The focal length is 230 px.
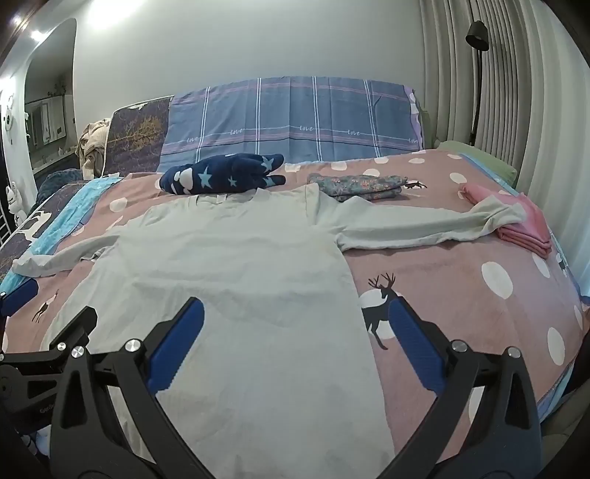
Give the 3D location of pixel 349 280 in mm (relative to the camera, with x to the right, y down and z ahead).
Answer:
(64, 57, 260)

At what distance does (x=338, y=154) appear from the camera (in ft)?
3.394

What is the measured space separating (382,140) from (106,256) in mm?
1224

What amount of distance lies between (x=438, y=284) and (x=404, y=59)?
1597 mm

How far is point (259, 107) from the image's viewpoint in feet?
3.360

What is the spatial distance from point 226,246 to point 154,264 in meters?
0.119

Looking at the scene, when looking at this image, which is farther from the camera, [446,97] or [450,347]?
[446,97]

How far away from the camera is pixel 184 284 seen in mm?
259

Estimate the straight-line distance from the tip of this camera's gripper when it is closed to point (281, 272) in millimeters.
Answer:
155

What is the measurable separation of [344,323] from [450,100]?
4.990 ft

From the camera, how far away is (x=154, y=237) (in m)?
0.360

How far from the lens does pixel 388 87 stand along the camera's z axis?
1.060 m

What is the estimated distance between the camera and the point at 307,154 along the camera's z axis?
1020 mm

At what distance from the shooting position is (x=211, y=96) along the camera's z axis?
102.1cm

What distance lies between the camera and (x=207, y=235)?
36.2cm

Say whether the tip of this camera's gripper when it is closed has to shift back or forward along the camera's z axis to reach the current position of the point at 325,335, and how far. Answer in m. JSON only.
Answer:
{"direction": "forward", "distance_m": 0.075}

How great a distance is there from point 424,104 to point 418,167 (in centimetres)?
99.0

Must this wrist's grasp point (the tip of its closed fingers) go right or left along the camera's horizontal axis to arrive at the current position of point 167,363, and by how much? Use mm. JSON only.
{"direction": "left", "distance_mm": 50}

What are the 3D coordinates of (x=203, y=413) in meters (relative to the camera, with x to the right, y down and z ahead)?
(-0.075, 0.148, 0.130)

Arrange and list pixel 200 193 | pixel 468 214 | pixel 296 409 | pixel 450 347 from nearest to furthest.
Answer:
pixel 450 347
pixel 296 409
pixel 468 214
pixel 200 193

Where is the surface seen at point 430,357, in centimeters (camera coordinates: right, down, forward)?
(5.0, 4.6, 6.3)

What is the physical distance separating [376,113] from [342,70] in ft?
1.191

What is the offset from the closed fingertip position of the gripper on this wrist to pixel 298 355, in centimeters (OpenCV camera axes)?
(0.1, 7.6, 5.7)

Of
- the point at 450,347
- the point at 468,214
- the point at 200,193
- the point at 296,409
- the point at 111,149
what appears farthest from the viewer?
the point at 111,149

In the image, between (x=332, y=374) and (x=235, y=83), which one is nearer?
(x=332, y=374)

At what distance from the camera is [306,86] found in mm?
1038
